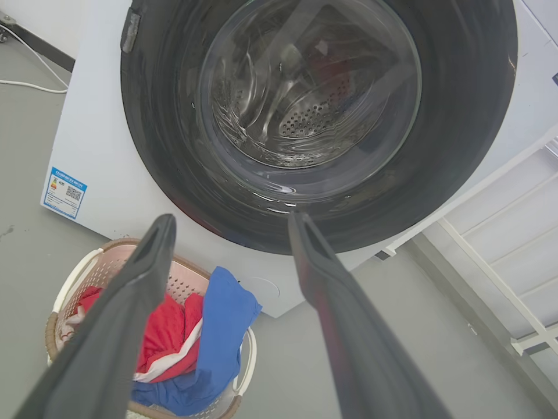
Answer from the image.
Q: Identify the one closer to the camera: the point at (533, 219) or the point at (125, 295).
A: point at (125, 295)
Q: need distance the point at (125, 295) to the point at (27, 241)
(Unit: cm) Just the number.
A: 61.7
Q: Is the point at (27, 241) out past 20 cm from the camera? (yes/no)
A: yes
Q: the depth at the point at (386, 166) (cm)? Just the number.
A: 44.7
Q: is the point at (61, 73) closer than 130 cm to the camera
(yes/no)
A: yes
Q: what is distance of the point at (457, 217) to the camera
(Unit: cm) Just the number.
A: 177.6
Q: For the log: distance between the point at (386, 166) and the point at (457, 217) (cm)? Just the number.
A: 159.9
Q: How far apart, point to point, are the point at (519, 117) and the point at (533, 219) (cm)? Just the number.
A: 154.2
